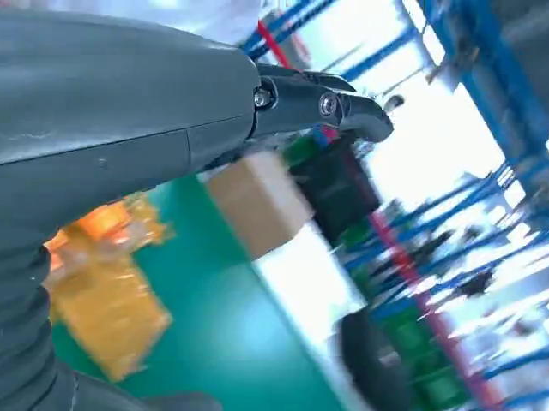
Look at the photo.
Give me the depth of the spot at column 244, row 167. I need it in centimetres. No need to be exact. 75 centimetres.
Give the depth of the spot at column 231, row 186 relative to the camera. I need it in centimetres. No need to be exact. 76 centimetres.
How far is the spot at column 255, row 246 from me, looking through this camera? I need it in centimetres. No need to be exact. 77 centimetres.
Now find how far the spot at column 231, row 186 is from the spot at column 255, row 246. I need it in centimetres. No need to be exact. 13 centimetres.
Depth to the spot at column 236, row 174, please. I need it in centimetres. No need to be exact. 76 centimetres.
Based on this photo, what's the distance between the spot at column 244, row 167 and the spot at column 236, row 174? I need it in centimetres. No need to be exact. 2 centimetres.
